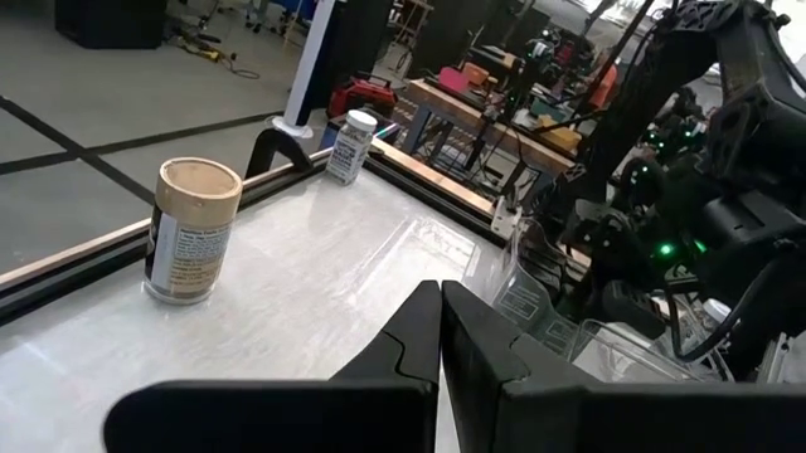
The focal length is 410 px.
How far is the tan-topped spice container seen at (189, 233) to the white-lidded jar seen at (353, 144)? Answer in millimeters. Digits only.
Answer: 349
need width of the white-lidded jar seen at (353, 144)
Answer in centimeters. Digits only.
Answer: 5.0
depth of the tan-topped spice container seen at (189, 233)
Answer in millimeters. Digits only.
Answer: 303
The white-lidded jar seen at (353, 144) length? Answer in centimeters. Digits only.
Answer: 11.2
